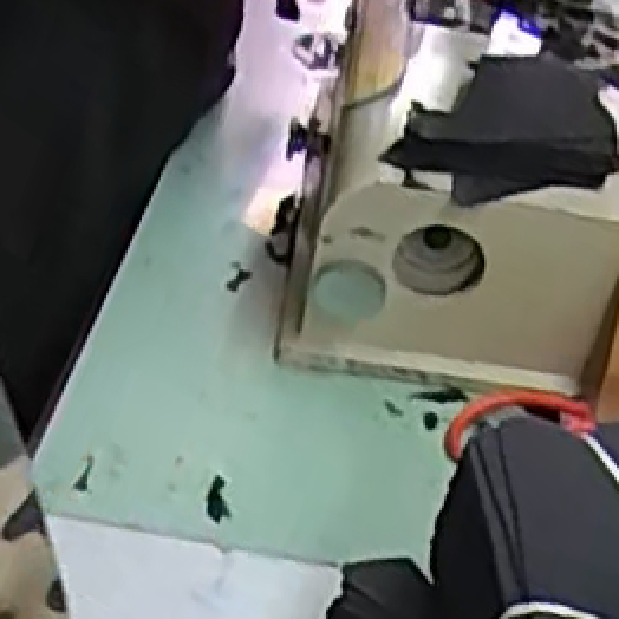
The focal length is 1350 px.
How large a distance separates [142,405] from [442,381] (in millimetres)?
189

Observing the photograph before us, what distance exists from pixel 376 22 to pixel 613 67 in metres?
0.166

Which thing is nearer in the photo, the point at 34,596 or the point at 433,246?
the point at 34,596

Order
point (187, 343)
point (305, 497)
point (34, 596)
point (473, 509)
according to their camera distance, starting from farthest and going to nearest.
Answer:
point (187, 343), point (305, 497), point (473, 509), point (34, 596)

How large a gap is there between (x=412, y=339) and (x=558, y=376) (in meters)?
0.096

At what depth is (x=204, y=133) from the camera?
102.7 centimetres

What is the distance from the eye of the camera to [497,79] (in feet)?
2.828

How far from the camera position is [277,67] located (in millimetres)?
1103

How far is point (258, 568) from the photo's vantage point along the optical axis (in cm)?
72.5

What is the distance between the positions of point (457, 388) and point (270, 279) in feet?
0.500

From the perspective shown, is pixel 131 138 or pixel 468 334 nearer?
pixel 468 334

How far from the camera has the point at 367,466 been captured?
2.645ft

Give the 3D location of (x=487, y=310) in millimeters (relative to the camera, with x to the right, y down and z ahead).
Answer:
(112, 1, 842)

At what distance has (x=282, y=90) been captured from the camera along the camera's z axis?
1106mm

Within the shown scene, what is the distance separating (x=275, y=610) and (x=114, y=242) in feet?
1.225

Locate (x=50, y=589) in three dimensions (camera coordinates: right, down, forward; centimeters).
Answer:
(-8.2, 8.9, 43.9)

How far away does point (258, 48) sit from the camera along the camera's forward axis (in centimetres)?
110.3

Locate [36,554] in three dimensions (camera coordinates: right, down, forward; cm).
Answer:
(-8.5, 7.7, 43.4)

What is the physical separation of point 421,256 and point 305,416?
122mm

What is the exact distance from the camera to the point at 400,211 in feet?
2.604

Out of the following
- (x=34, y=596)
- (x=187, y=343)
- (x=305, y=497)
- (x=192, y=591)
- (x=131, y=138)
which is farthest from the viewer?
(x=131, y=138)

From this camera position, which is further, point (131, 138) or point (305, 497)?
point (131, 138)

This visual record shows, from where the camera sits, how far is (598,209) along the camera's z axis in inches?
31.18
